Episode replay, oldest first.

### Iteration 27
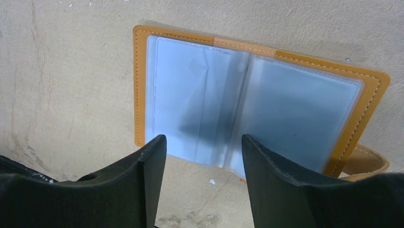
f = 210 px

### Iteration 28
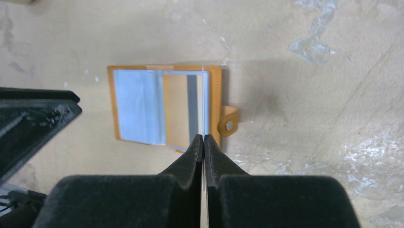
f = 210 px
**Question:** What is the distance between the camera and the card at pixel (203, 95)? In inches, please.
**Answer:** 8.7 inches

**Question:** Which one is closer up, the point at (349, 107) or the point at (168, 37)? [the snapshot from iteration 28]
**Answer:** the point at (349, 107)

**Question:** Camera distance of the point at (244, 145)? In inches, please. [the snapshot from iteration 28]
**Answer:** 8.9 inches

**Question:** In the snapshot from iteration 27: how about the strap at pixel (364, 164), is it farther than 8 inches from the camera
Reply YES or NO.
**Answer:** NO

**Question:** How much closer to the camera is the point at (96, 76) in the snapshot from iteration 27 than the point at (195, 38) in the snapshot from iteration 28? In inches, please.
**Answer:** 1.5 inches

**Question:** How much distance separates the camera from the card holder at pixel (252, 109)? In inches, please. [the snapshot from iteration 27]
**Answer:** 5.6 inches

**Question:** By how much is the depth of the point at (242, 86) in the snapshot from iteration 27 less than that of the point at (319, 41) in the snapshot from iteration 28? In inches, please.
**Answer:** 1.4 inches

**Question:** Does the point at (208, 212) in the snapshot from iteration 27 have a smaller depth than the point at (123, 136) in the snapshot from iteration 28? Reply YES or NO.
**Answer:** YES

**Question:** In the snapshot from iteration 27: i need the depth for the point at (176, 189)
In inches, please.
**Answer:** 8.2 inches

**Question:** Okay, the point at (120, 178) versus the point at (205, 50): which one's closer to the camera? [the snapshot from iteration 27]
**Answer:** the point at (120, 178)

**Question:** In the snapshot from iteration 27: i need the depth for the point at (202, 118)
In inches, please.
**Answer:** 6.2 inches

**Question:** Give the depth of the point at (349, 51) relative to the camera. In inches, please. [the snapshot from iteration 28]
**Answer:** 6.7 inches

